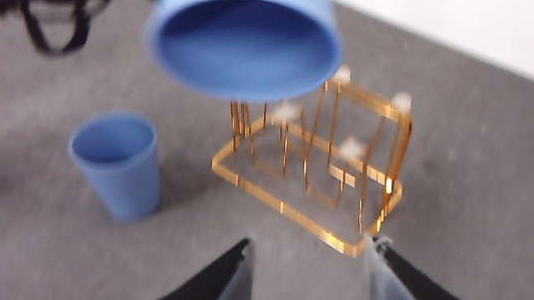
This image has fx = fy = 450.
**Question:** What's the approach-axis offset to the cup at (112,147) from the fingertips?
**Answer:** 14.7 inches

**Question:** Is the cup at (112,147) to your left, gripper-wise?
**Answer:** yes

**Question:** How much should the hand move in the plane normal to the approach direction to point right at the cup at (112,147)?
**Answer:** left 9.0 inches and down 3.8 inches

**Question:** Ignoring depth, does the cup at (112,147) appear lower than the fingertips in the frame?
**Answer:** no

